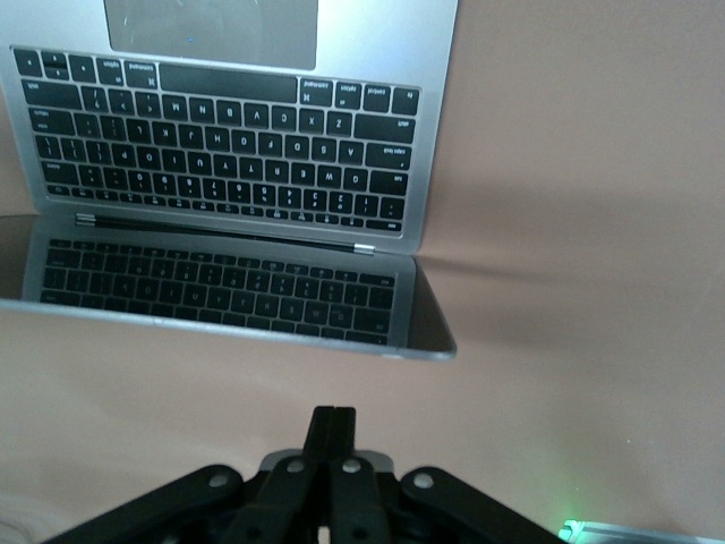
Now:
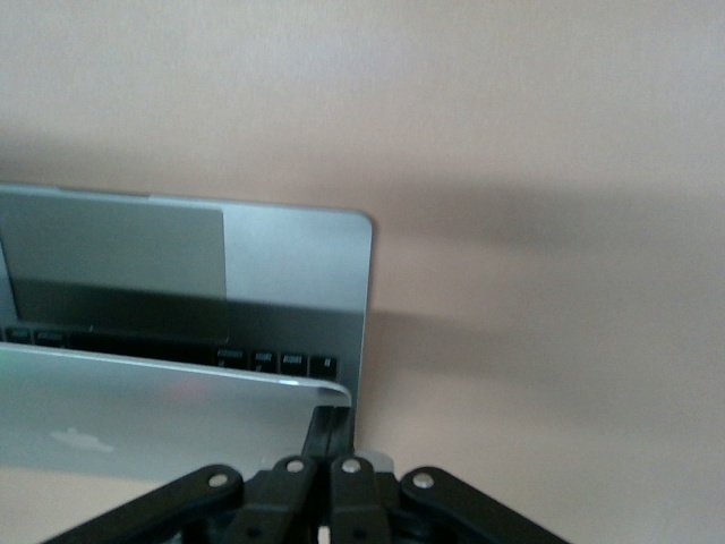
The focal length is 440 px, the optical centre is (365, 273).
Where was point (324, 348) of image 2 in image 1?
[409, 77]
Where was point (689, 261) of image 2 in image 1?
out of view
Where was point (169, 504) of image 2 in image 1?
on the gripper
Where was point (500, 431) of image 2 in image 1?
[567, 183]
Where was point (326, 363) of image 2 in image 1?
[409, 94]
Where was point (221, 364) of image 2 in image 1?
[306, 99]
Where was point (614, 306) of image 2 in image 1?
[697, 33]
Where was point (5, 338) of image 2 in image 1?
[96, 70]
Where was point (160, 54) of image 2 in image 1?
out of view
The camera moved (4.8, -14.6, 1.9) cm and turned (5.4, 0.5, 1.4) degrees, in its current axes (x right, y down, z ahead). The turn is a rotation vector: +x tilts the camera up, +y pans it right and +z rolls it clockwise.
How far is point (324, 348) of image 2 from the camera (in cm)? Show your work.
Match in image 1: (409, 77)
Lens distortion: small
Without the rotation = (409, 77) rotated by (-5.4, -0.5, -1.4) degrees = (399, 124)
Disparity in y = 124 − 348 = -224 px
Pixels from centre = 124 − 273 = -149 px
Depth = (focal length × move down − pixels from centre × move ahead) ÷ disparity = (440 × (-14.6) − (-149) × 1.9) ÷ (-224) = (-6424 − (-283.1)) ÷ (-224) = -6140.9 ÷ (-224) = 27.4 cm
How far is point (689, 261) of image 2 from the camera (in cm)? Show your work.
Match in image 1: out of view, so can't triangulate
Depth ≈ 25.2 cm
